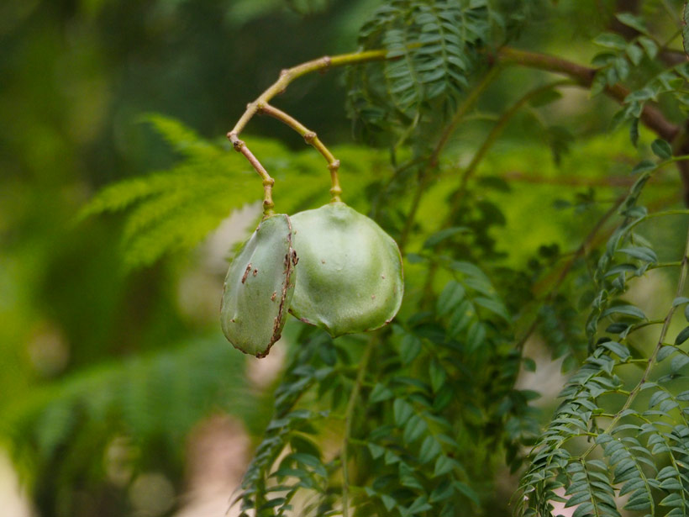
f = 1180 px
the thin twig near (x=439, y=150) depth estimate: 586 mm
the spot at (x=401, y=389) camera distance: 571 mm
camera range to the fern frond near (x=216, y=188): 751 mm
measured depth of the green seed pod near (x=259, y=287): 438 mm
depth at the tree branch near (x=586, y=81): 584 mm
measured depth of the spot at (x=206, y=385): 1037 mm
